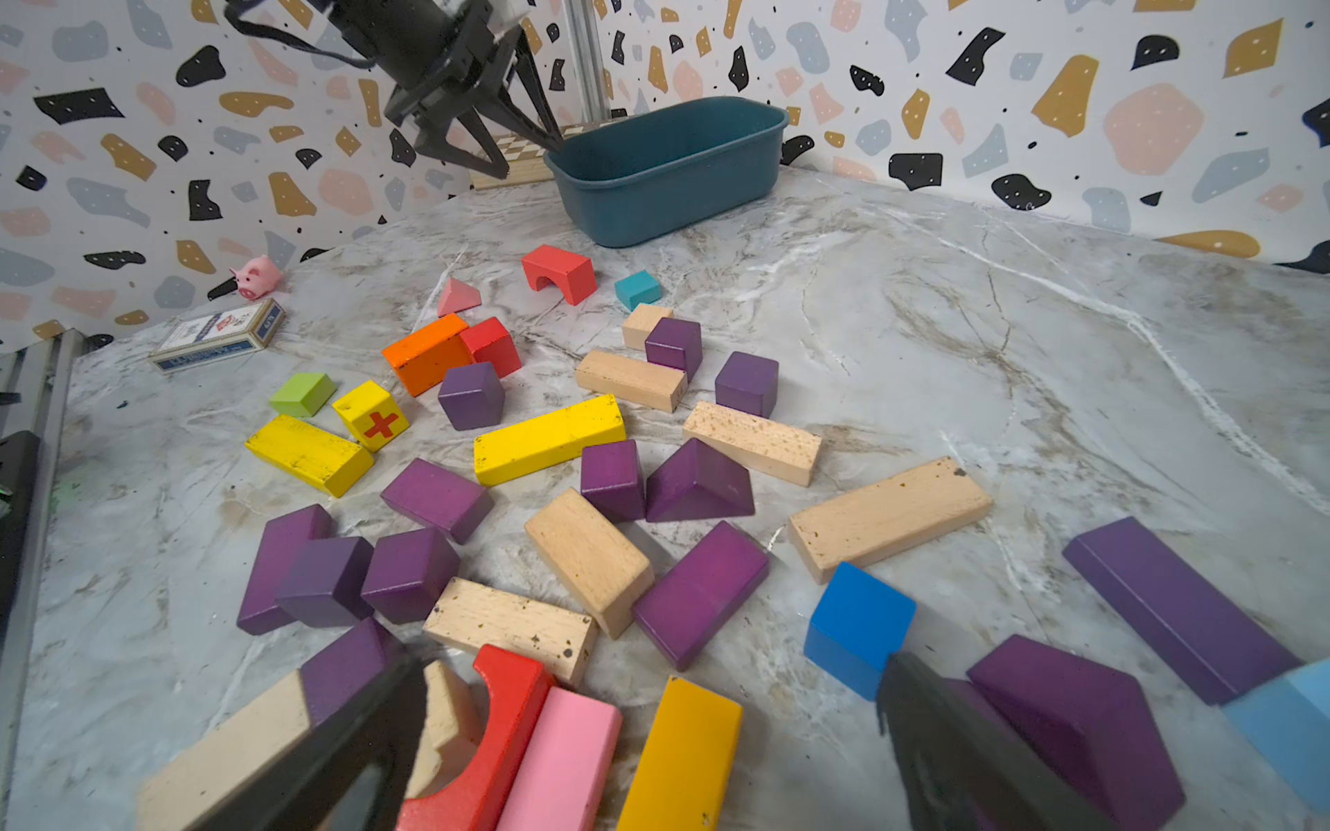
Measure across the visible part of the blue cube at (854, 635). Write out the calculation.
True size ≈ 3.9 cm
Edge pixels: (833, 676), (883, 582)
Size in the image = √((883 - 833)² + (676 - 582)²) = 106 px
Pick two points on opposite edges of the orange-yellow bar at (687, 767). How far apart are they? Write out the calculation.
True size ≈ 3.0 cm
Edge pixels: (643, 752), (727, 781)
Size in the image = √((727 - 643)² + (781 - 752)²) = 89 px
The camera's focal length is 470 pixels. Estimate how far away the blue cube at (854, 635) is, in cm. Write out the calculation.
Distance from the camera = focal length · true size / size in the image = 470 · 3.9 / 106 = 17.3 cm
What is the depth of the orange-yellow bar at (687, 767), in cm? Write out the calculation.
Distance from the camera = focal length · true size / size in the image = 470 · 3.0 / 89 = 15.8 cm
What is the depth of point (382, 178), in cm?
64.5
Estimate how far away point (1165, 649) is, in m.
0.177
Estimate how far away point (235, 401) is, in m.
0.376
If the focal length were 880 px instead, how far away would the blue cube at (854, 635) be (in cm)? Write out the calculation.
Distance from the camera = focal length · true size / size in the image = 880 · 3.9 / 106 = 32.4 cm
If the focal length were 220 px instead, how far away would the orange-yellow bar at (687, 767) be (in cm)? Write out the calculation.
Distance from the camera = focal length · true size / size in the image = 220 · 3.0 / 89 = 7.4 cm
